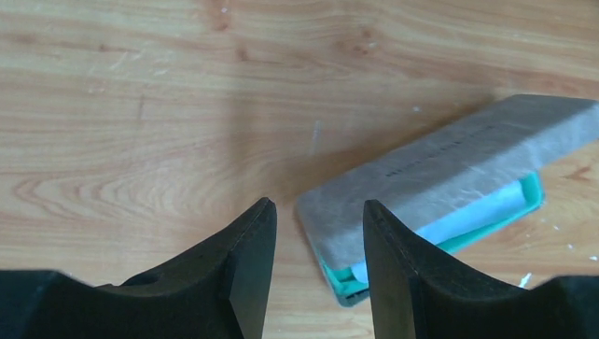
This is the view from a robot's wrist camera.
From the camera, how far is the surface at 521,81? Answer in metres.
0.272 m, roughly.
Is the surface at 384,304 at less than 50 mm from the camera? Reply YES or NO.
NO.
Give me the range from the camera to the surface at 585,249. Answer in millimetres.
Looks like 302 mm.
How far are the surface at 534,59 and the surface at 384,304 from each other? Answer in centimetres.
It comes to 25.1 cm.
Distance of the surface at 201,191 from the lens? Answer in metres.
Looks like 0.247 m.
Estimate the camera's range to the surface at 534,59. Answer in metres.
0.271 m, roughly.
